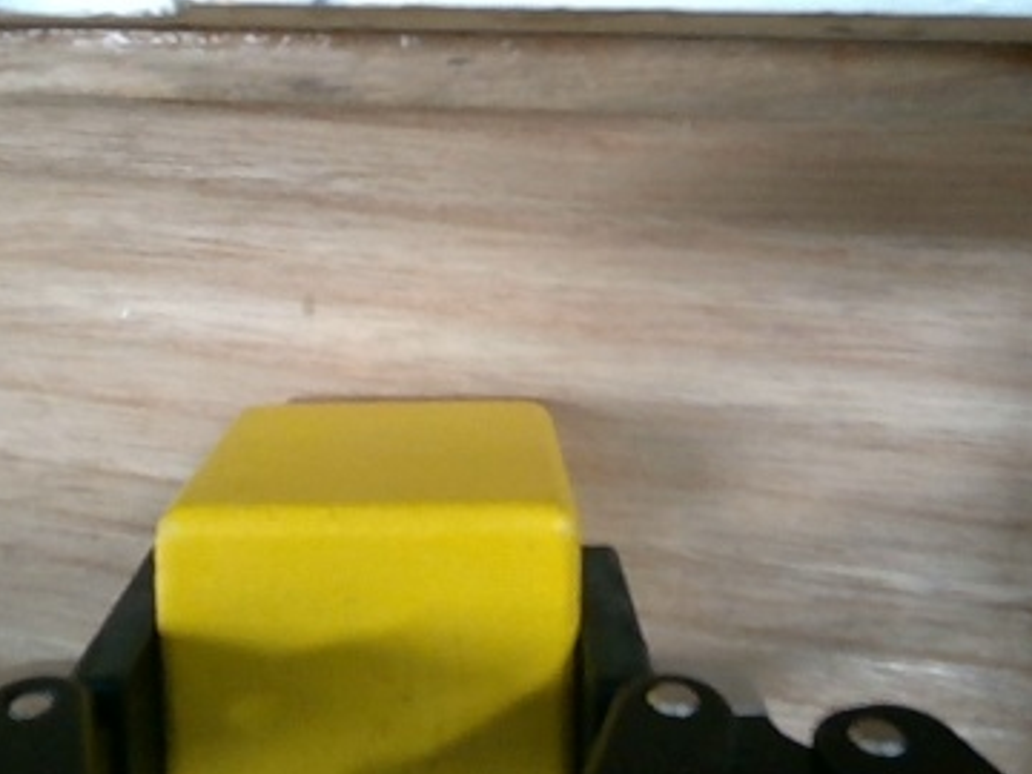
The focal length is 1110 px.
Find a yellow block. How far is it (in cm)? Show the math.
Pixel: (368, 640)
Edge pixels: (164, 652), (571, 652)
Size in pixels = 571 - 164 = 407 px
Real size ≈ 4.8 cm
Distance = focal length * real size / size in pixels = 1110 * 4.8 / 407 = 13.1 cm
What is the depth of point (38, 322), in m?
0.185
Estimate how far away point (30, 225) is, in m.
0.182
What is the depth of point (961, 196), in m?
0.165
